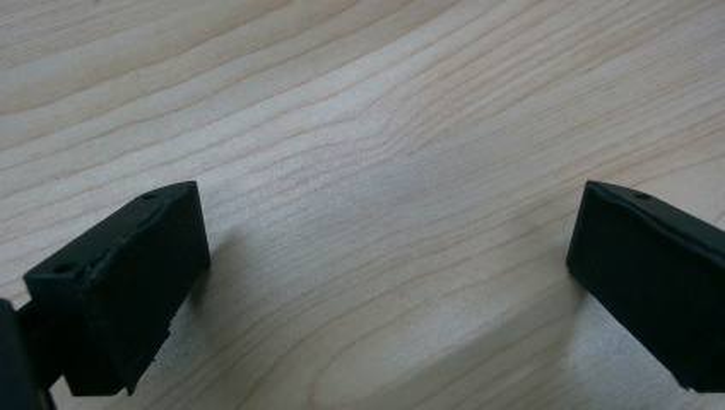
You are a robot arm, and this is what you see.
the surface at column 139, row 108 distance from lens (mm):
115
measured distance the surface at column 359, row 217 to the surface at column 648, row 380 (mm):
80
Euclidean distance the surface at column 565, row 62 to the surface at column 404, row 253 (mm):
87
the surface at column 359, row 217 distance to camera (mm):
102
the surface at column 344, row 347 range from camera (mm):
90
